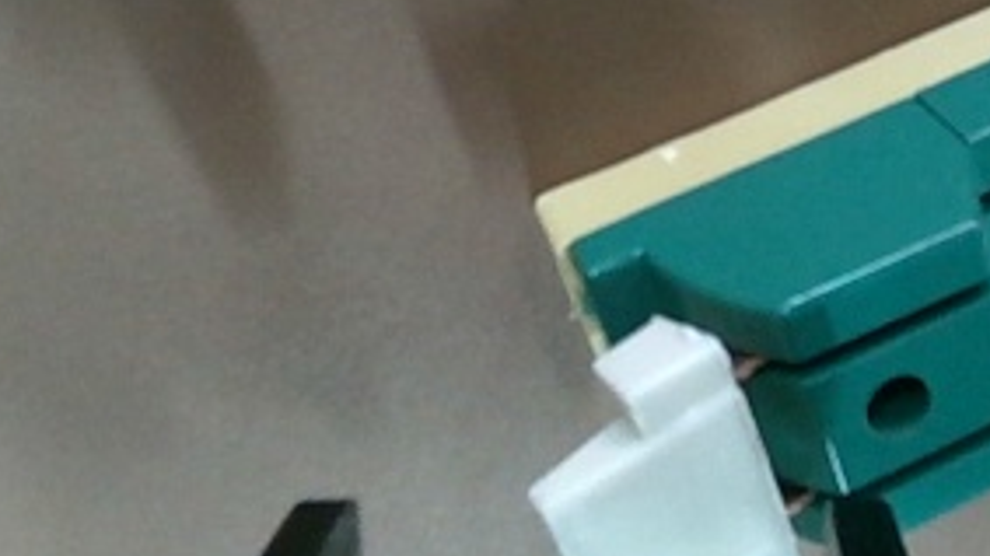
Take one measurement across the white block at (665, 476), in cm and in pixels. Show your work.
True size: about 2.6 cm
Edges: (545, 523), (761, 440)
Size in the image = sqrt((761 - 545)^2 + (523 - 440)^2) = 231 px
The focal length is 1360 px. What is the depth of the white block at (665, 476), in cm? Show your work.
Depth = focal length * true size / size in the image = 1360 * 2.6 / 231 = 15.3 cm
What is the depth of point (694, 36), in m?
0.188
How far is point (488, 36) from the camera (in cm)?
17.9
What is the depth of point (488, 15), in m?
0.178
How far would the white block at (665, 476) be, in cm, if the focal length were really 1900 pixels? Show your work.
Depth = focal length * true size / size in the image = 1900 * 2.6 / 231 = 21.4 cm
